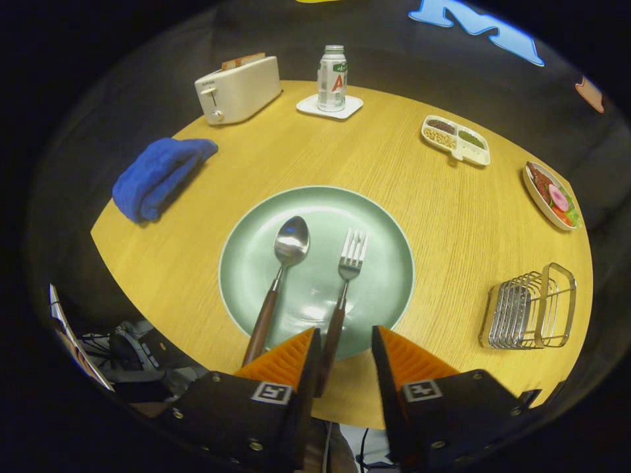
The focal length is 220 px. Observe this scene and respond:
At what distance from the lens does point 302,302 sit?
21.0cm

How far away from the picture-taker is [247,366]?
91mm

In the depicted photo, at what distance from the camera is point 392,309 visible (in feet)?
0.62

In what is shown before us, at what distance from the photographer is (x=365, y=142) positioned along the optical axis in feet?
1.12

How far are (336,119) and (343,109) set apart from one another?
4.1 cm

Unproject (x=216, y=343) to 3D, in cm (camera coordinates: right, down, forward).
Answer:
(-11.7, 13.4, 19.6)

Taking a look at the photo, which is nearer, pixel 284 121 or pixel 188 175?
pixel 188 175

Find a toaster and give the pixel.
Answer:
(238, 89)

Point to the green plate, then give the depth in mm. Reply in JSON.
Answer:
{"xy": [382, 217], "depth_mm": 241}

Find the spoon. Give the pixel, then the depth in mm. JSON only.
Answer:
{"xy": [280, 275], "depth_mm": 210}

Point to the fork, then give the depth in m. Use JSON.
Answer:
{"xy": [348, 274], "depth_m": 0.219}

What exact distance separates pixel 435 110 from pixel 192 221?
25.28 inches

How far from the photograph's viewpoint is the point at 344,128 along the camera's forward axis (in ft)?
1.21

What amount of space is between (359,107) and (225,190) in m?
0.36

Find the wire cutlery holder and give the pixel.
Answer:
(530, 309)

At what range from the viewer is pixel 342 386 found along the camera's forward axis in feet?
0.54

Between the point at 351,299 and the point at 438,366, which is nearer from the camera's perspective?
the point at 438,366

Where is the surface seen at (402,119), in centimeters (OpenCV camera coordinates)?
(18.2, -30.5, 38.8)

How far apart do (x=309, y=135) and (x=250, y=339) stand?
37.2 centimetres

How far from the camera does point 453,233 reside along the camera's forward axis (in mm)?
245

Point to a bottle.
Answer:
(332, 77)

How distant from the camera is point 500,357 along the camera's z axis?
151 mm

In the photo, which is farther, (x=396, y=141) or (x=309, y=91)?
(x=309, y=91)
